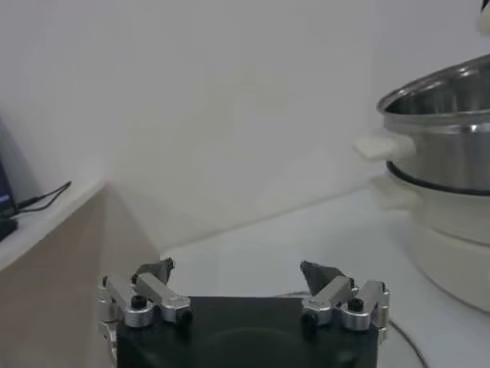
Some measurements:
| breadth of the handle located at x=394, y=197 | 33 millimetres |
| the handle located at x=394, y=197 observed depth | 359 millimetres |
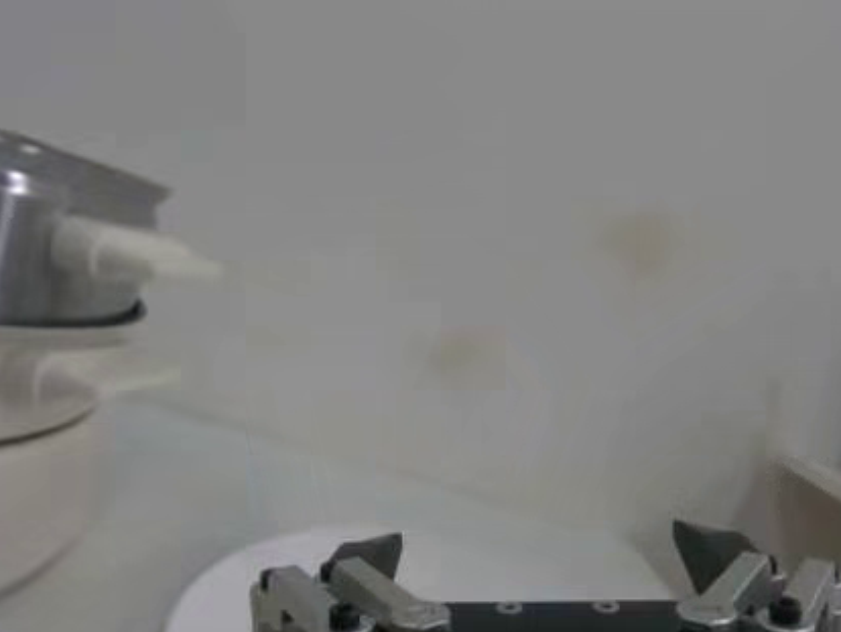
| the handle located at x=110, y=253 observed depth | 292 millimetres |
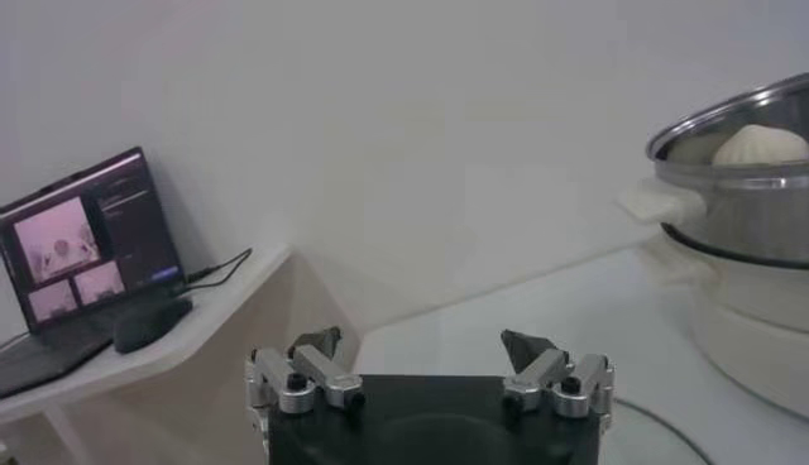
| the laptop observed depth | 737 millimetres |
